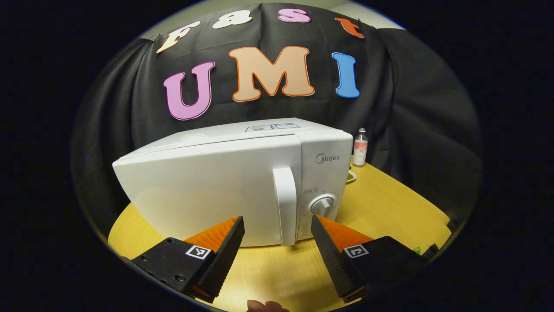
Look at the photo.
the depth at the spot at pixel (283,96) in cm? Approximately 52.4 centimeters.
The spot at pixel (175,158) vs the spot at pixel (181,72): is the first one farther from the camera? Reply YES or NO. NO
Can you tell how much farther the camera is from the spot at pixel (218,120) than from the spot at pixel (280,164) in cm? The spot at pixel (218,120) is farther by 37.8 centimeters.
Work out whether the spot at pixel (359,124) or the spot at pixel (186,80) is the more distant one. It would be the spot at pixel (359,124).
